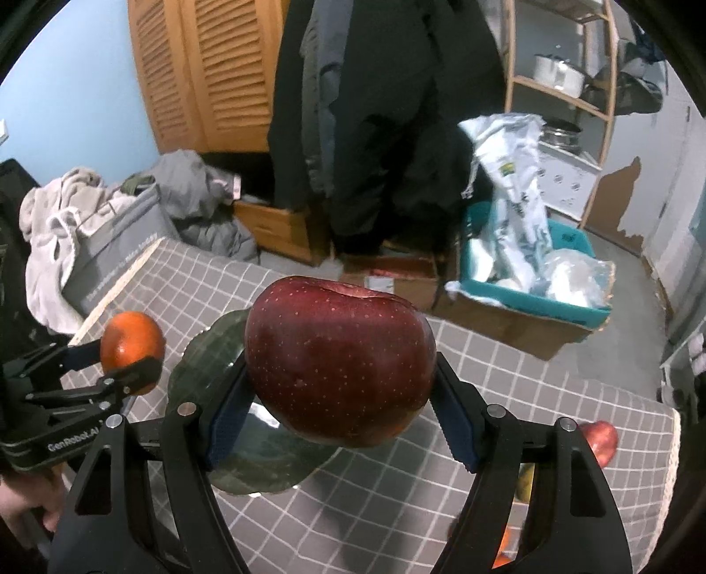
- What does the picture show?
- A black gripper holds a red apple above a table with a checked cloth, in a cluttered room.
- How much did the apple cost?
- The photo can't show what the apple cost.
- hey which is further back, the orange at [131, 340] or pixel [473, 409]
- The orange at [131, 340].
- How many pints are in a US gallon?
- Eight pints
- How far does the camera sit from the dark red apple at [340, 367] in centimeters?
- 7.6 centimetres.
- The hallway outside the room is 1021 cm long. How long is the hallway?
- The hallway is 1021 cm long.
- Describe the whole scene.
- A gripper holds a piece of red fruit over a grey cloth with white grid lines, where a green dish and more fruit lie. On the left, a second gripper holds an orange fruit. Behind the table are dark hanging clothes, a wooden louvered cabinet, a teal bin with plastic bags and a shelf with pots.
